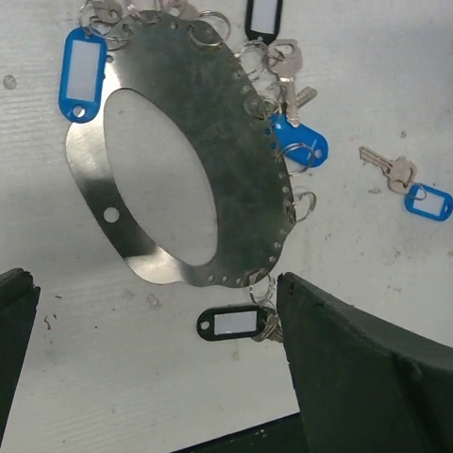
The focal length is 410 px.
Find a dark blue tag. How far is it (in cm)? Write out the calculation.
Location: (300, 144)
Edge pixels: (284, 156), (307, 126)
Span in the image = sqrt((307 - 284)^2 + (156 - 126)^2) = 38 px
Actual span ≈ 2.4 cm
Depth = focal length * actual span / span in the image = 410 * 2.4 / 38 = 25.9 cm
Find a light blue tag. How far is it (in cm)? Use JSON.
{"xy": [80, 74], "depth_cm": 21.4}
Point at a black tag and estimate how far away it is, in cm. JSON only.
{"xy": [229, 323], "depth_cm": 26.6}
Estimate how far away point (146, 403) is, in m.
0.26
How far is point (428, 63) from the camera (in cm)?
28.2
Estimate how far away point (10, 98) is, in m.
0.21
